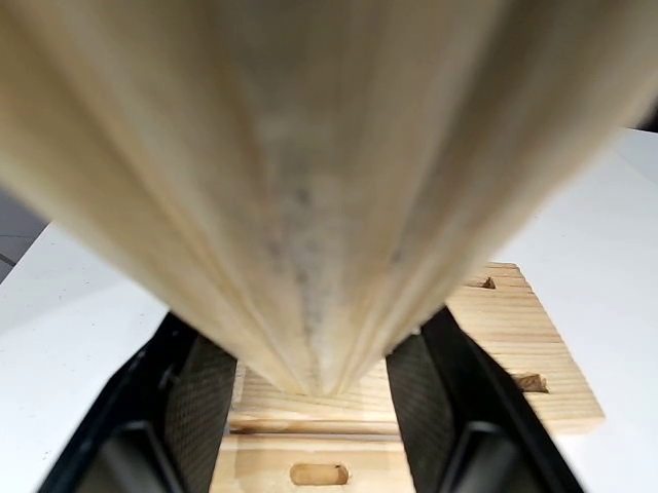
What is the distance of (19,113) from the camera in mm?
54

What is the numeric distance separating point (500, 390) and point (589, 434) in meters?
0.198

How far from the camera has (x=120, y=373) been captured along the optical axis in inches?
2.47

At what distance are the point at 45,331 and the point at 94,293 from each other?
3.8 cm

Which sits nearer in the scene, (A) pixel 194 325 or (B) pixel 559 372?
(A) pixel 194 325

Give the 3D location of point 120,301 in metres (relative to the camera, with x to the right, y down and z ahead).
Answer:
(-0.150, 0.027, 0.233)

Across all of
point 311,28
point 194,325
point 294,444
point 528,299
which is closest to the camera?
point 311,28

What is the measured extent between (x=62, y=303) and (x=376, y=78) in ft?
0.909

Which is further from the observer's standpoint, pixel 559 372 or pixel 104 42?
pixel 559 372

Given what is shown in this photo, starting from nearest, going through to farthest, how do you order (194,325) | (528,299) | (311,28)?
1. (311,28)
2. (194,325)
3. (528,299)

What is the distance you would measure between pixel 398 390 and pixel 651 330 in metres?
0.285

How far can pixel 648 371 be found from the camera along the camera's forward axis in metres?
0.216

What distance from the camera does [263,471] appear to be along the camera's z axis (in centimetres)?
14.0

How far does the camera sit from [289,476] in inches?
5.55

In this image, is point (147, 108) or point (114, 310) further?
point (114, 310)

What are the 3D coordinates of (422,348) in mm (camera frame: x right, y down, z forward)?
(21, 18, 66)

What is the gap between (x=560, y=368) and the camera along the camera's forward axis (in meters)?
0.171

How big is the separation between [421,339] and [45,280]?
0.960ft

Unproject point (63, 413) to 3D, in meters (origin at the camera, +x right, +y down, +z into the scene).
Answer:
(-0.152, 0.087, 0.181)

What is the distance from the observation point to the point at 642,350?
0.226 meters

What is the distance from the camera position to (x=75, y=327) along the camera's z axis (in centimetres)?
21.7

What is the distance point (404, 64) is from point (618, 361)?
11.17 inches

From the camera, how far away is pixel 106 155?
5.3 cm
